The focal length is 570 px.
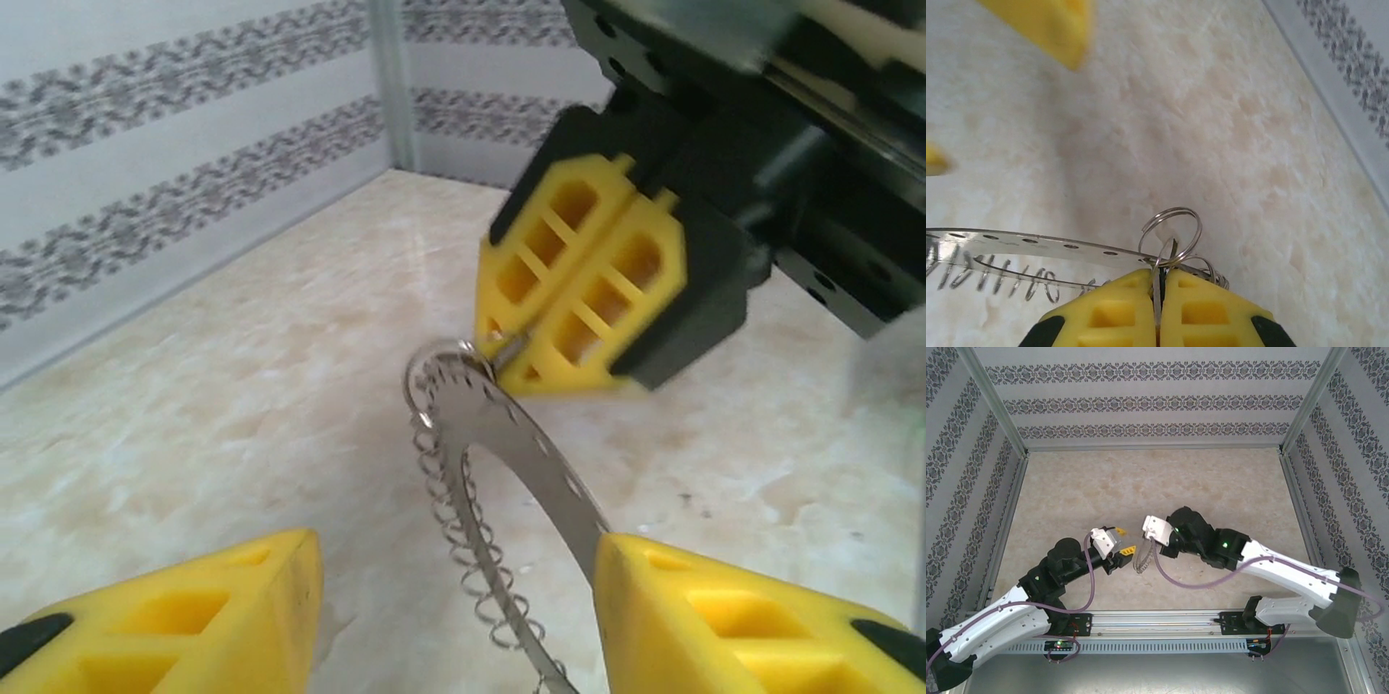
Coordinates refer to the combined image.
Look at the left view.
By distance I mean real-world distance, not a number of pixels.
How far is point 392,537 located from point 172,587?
319 mm

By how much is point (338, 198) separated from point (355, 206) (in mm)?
59

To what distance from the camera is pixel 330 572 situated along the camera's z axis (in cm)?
36.1

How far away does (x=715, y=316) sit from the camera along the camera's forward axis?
4.77 inches

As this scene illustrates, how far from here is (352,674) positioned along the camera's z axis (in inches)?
12.28

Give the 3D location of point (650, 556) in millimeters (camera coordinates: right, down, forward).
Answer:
(28, 30, 81)

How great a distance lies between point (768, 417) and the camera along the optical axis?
1.408ft

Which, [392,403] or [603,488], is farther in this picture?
[392,403]

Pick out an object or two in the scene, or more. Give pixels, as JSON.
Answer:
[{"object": "keyring", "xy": [411, 382]}]

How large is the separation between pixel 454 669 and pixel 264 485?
0.196 meters

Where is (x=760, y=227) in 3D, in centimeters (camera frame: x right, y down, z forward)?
(6.1, -2.5, 11.3)

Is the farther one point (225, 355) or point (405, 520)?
point (225, 355)

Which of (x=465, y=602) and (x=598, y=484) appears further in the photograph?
(x=598, y=484)

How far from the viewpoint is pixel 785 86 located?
4.19 inches

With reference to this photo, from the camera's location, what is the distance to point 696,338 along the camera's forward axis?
128mm

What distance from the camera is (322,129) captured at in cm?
81.5

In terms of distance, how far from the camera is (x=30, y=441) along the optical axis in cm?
48.1

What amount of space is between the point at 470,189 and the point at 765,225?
72.7 cm
